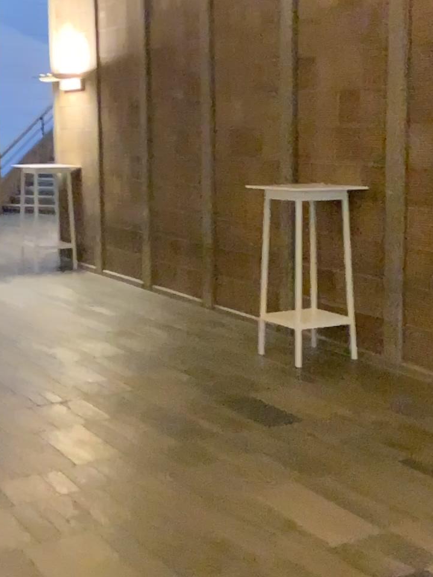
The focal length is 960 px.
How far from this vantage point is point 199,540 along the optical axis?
11.9 ft

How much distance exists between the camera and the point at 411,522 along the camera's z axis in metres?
3.79

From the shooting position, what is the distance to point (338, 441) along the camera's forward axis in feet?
15.5

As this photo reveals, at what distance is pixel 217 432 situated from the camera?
15.9 ft
